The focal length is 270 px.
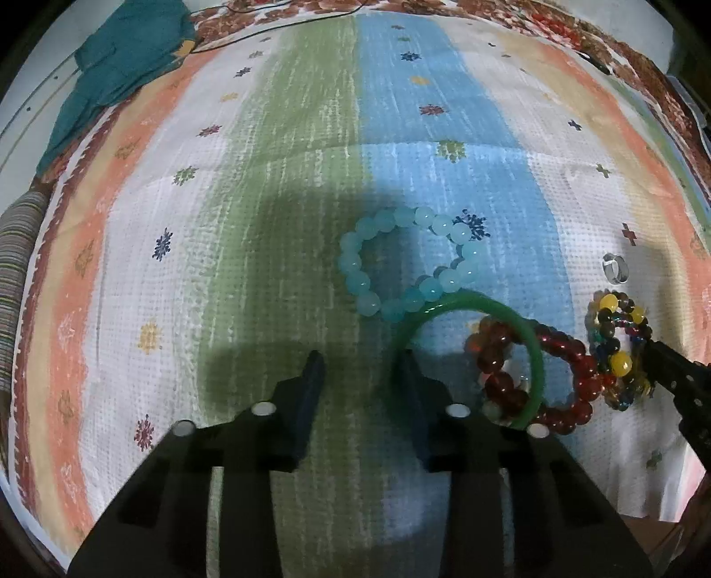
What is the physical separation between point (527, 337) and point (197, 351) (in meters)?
0.162

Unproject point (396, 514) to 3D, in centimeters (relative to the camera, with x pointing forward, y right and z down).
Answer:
(9.2, 1.6, 9.9)

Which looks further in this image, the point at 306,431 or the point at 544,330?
the point at 544,330

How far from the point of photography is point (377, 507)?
9.4 cm

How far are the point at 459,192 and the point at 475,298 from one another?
0.215ft

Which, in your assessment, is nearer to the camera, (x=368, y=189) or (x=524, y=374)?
(x=524, y=374)

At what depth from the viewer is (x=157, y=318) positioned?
126 millimetres

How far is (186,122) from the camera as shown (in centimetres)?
18.9

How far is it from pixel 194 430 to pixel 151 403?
0.082 m

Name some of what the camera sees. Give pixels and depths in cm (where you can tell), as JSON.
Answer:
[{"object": "teal garment", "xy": [119, 66]}, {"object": "striped cloth", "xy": [249, 248], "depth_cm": 13.8}, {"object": "green bangle", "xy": [528, 337]}, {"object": "pale blue bead bracelet", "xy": [355, 262]}, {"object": "thin dark cable", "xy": [289, 25]}, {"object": "striped cushion", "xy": [17, 248]}]

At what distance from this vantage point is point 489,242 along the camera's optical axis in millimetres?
134

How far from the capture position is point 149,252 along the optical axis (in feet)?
0.463

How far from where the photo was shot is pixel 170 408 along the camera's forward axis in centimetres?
10.9

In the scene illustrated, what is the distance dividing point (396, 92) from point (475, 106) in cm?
6.7

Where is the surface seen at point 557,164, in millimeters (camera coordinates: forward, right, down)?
(148, 148, -97)

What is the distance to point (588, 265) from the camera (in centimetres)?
12.4

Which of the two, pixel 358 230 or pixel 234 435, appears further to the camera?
pixel 358 230

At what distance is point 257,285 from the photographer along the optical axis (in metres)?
0.131
